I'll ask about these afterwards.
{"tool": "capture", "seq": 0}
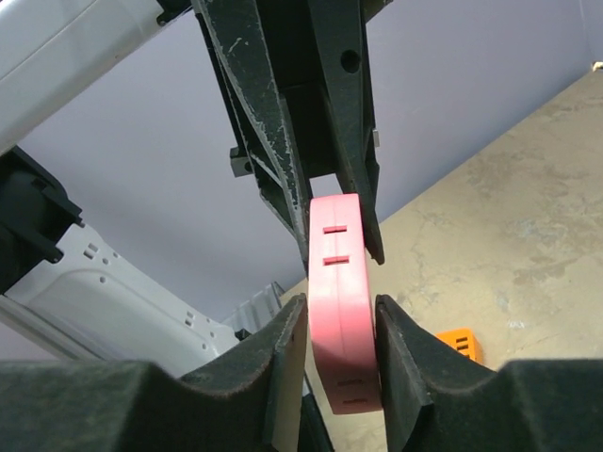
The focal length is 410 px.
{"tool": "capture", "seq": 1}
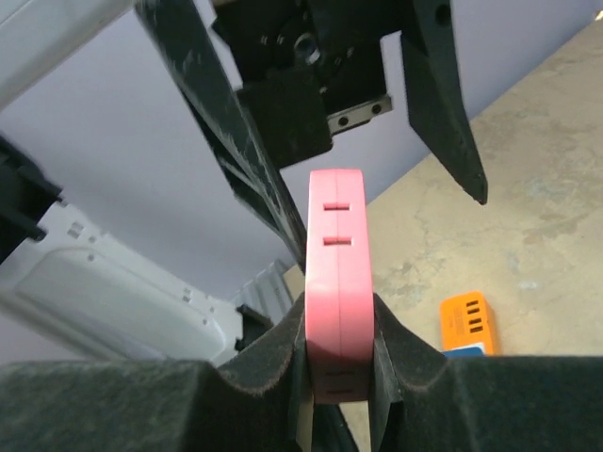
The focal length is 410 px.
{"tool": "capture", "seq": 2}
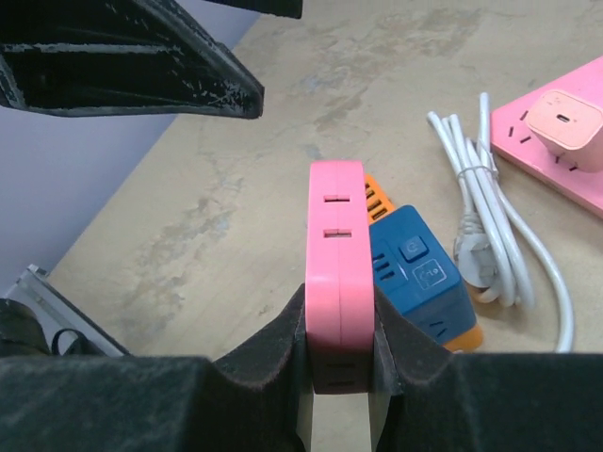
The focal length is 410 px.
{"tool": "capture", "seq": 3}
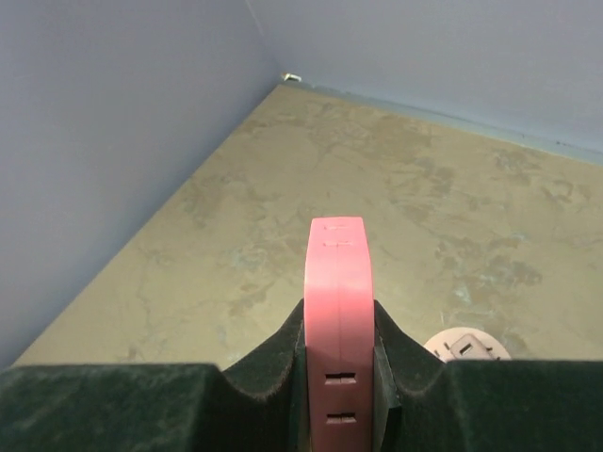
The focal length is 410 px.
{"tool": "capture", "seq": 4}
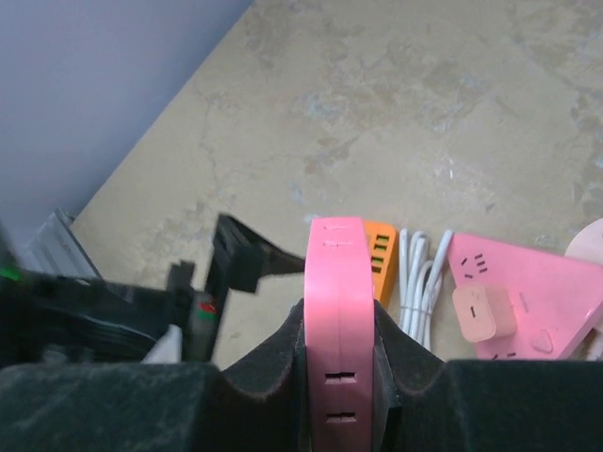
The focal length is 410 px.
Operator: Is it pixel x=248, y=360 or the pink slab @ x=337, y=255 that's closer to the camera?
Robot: Pixel x=248, y=360.
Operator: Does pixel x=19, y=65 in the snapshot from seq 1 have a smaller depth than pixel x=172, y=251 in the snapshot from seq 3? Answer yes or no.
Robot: Yes.
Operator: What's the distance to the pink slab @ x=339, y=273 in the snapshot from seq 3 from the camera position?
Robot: 100 mm.
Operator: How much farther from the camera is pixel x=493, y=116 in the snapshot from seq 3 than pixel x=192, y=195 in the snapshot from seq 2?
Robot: 88 mm.
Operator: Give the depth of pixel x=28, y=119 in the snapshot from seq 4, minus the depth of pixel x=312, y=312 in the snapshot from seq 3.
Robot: 473 mm.
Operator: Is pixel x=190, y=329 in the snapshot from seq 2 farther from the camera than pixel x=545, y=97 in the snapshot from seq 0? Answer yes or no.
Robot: No.
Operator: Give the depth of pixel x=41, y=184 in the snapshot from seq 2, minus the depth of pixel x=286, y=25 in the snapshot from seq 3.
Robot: -196 mm.
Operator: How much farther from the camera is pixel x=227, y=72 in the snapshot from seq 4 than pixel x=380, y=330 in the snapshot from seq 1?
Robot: 503 mm.
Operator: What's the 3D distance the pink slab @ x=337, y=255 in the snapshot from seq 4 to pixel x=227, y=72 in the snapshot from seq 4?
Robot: 560 mm.
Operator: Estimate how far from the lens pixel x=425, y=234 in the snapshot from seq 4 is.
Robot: 390 mm.
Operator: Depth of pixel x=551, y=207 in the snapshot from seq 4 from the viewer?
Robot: 356 mm.
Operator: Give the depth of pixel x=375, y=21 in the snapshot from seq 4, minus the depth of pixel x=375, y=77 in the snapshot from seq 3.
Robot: -178 mm.
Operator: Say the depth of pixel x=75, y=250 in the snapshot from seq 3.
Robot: 711 mm.
